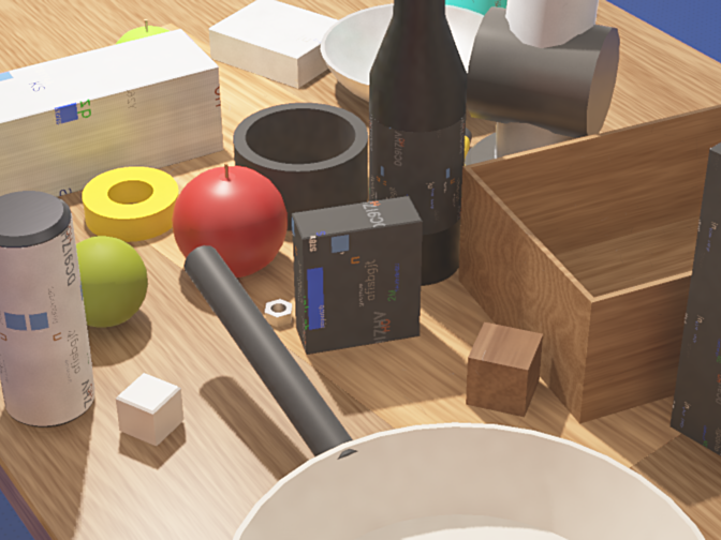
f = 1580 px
**Question:** Going by depth from the camera, is the spot at (49,53) the nearer one relative to the cube seen at (149,409)?
A) No
B) Yes
**Answer:** A)

**Question:** farther from camera: the spot at (330,136) or the spot at (13,375)?
A) the spot at (330,136)
B) the spot at (13,375)
**Answer:** A)

**Question:** Give the 3D distance separating the box seen at (357,274) and the cube seen at (149,409).
A) 15.0cm
B) 3.2cm
C) 6.9cm
**Answer:** A)

